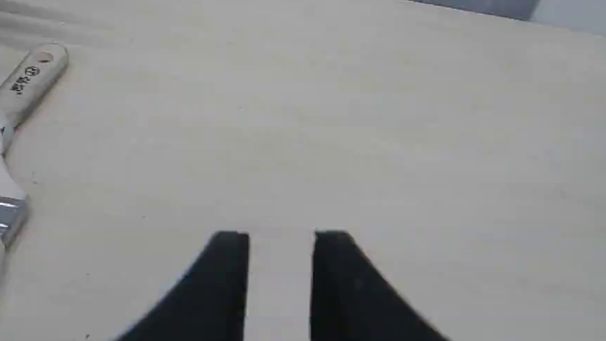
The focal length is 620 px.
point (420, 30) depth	24.5 inches
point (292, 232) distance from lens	14.2 inches
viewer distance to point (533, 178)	18.0 inches
